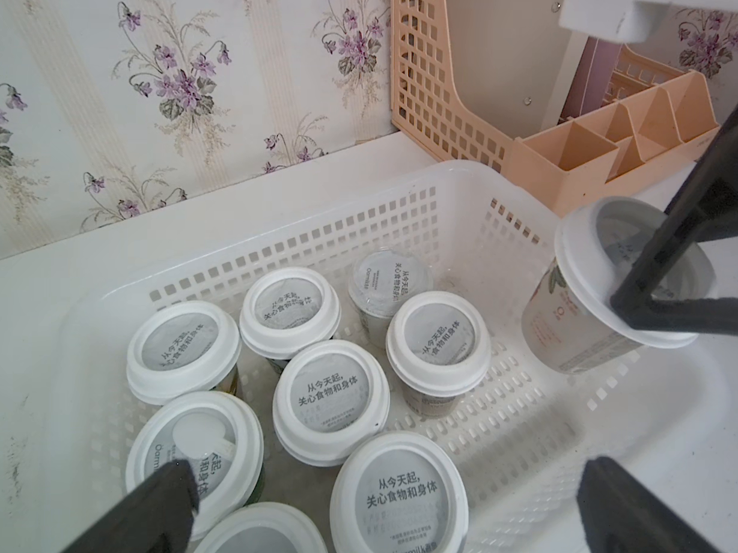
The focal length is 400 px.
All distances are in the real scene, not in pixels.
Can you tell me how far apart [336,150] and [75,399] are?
18.54 inches

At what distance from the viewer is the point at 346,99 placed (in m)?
0.583

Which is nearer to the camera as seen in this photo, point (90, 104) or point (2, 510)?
point (2, 510)

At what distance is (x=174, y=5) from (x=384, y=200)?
31.7cm

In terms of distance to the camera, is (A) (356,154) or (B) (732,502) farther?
(A) (356,154)

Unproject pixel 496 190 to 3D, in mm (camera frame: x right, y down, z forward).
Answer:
(114, -73, 348)

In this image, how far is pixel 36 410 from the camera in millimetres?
350

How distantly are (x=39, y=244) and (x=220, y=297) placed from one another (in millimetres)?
337

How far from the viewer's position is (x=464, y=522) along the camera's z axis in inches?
8.32

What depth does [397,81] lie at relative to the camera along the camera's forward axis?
58.0cm

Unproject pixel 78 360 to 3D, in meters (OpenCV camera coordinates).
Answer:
(-0.175, 0.046, 0.258)

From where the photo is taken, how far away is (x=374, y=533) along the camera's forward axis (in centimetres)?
20.3

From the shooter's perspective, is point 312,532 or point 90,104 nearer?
point 312,532

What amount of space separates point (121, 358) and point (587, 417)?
342 millimetres

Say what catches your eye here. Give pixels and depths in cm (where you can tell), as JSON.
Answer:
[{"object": "peach-orange mesh file rack", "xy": [600, 155]}, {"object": "basket", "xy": [512, 423], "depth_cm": 31.8}]

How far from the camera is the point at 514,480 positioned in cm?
29.1

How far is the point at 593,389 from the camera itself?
0.310 meters

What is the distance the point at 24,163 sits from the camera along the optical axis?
453 millimetres
